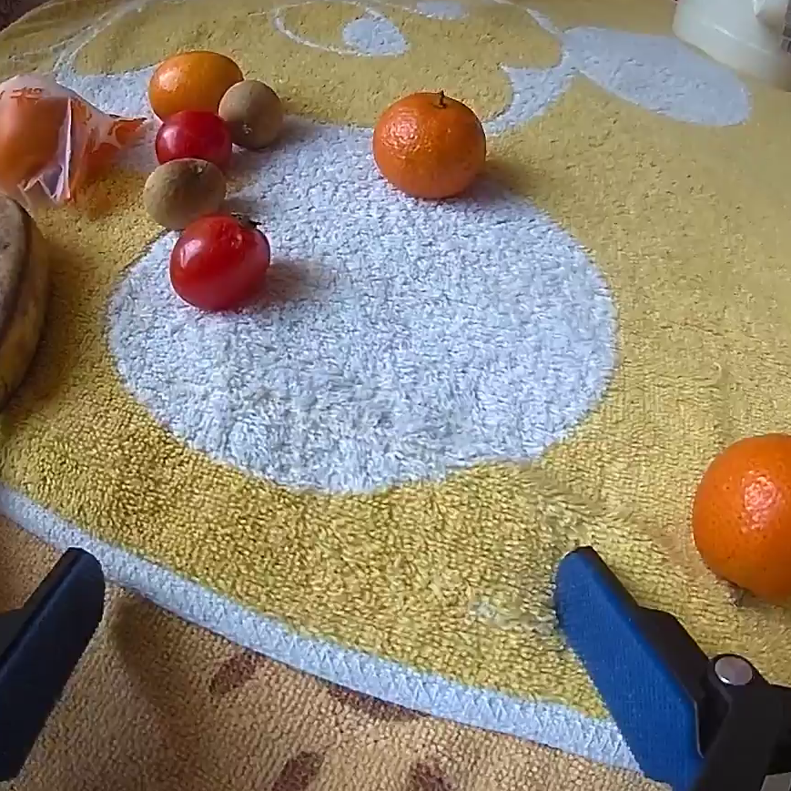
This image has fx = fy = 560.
Would the tangerine at (772, 505) be left of centre in a horizontally flipped copy of this image? Answer in JSON.
Answer:
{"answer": "yes"}
Told to pick the object farther right in the photo, which should the robot choose: the tangerine at (772, 505) or the red tomato at (220, 254)? Answer in JSON.
Answer:
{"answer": "the tangerine"}
Is the red tomato at (220, 254) neither right of the centre nor in the exact middle of the photo? Answer in JSON.
Answer:
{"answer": "yes"}
Cutting away the image from the bottom up, is the red tomato at (220, 254) gone before the tangerine at (772, 505)? Answer in JSON.
Answer:
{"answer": "no"}
